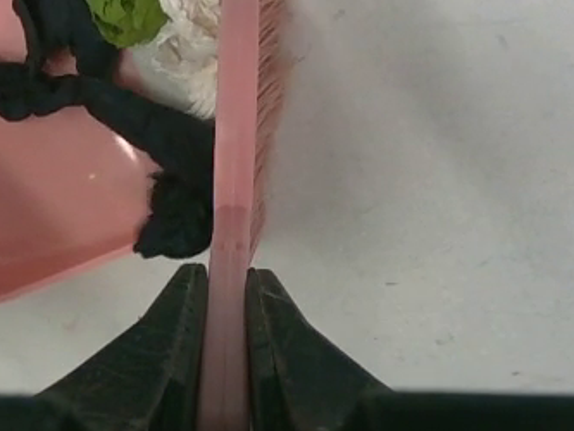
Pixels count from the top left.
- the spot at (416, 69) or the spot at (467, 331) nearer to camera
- The spot at (416, 69).
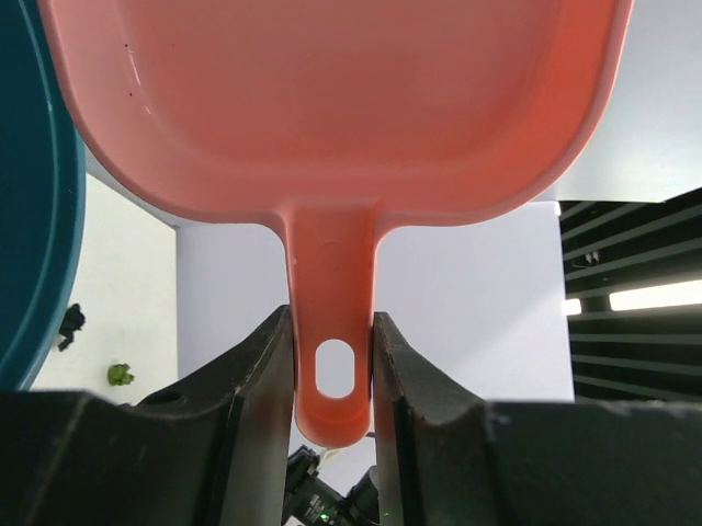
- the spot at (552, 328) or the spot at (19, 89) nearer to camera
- The spot at (19, 89).
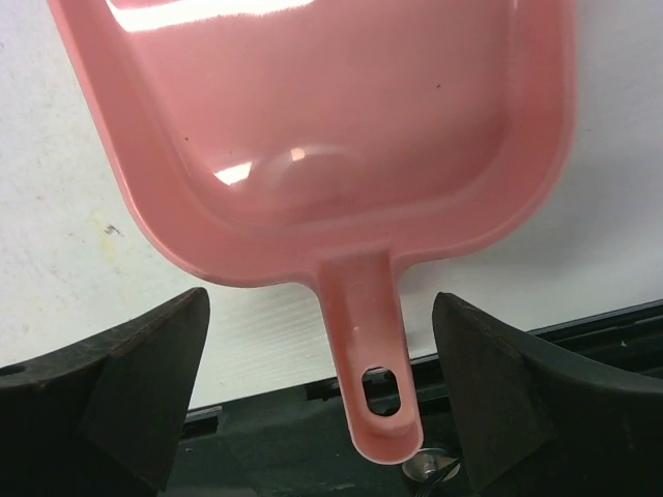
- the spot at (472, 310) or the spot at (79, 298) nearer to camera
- The spot at (472, 310).
